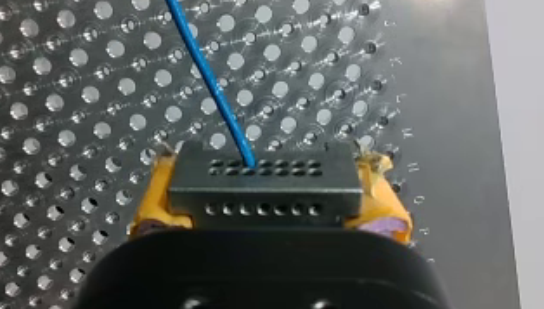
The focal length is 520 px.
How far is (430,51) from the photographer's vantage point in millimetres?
278

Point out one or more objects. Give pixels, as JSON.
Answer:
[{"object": "connector", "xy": [262, 188]}]

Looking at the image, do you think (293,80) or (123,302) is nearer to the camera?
(123,302)

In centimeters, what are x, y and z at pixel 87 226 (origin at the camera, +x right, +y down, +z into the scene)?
(-10.7, 4.1, 29.9)

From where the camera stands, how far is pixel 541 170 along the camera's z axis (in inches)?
12.14

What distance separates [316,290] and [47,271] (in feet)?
0.89

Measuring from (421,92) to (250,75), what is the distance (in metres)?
0.09

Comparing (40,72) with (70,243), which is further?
(70,243)

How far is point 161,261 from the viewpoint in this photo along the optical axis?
8.1 centimetres

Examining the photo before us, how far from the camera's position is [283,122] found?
28.6 centimetres

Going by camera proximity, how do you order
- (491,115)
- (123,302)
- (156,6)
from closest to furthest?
(123,302) → (156,6) → (491,115)

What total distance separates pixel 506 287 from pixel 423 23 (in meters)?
0.17

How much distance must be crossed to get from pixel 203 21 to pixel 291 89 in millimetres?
59

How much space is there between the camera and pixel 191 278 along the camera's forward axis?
7.8 centimetres

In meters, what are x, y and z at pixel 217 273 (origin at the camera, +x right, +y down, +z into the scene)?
(-0.008, 0.018, 0.079)

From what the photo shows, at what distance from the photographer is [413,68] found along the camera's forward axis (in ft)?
0.92

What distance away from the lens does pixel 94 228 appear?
0.30m

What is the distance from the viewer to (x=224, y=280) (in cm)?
7.8
